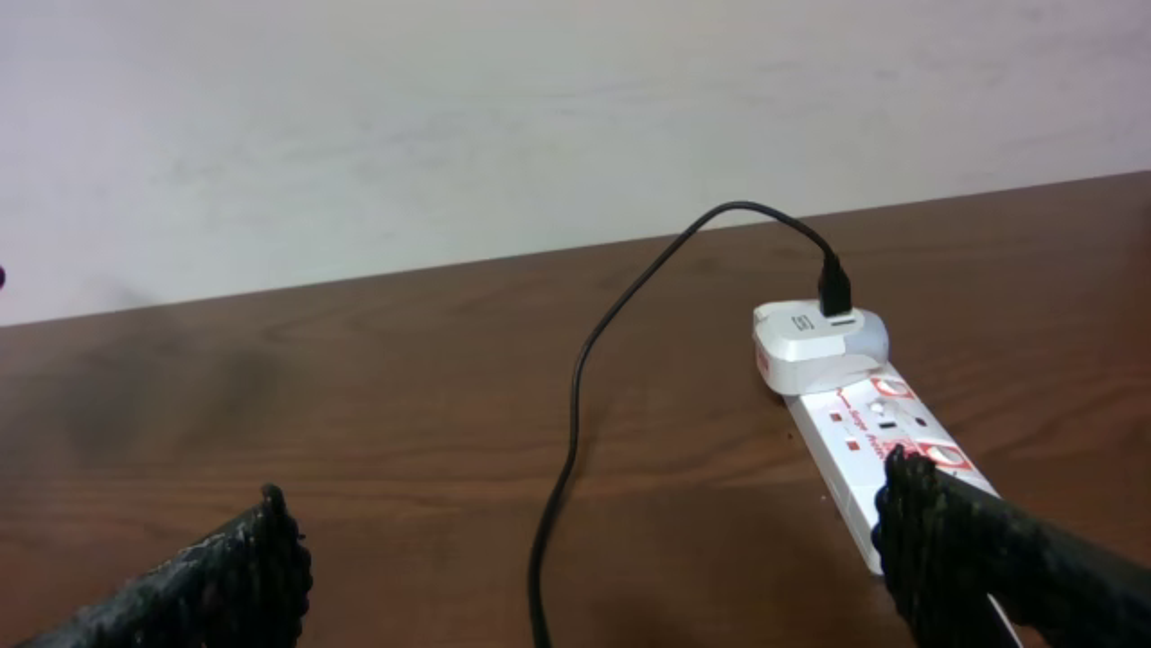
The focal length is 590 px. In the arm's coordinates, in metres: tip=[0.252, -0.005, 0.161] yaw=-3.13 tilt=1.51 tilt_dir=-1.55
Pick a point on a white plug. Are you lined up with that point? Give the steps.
White plug: pixel (817, 351)
Going straight down, the gripper lands: below the picture
Gap right in the picture ≈ 0.121 m
Gap up in the picture ≈ 0.209 m
Picture right, in the arm's axes = (cos(yaw), sin(yaw)) = (cos(-3.13), sin(-3.13)) = (-1.000, -0.012)
Picture up, in the arm's axes = (-sin(yaw), cos(yaw)) = (0.012, -1.000)
Move = gap right × picture right + gap up × picture up = 0.121 × (-1.000, -0.012) + 0.209 × (0.012, -1.000) = (-0.118, -0.210) m
Target = tip + move = (0.252, -0.005) + (-0.118, -0.210) = (0.134, -0.215) m
Distance to move = √((-0.118)² + (-0.210)²) = 0.241 m
Lined up (within 0.02 m)? 0.241 ≥ 0.02, so no
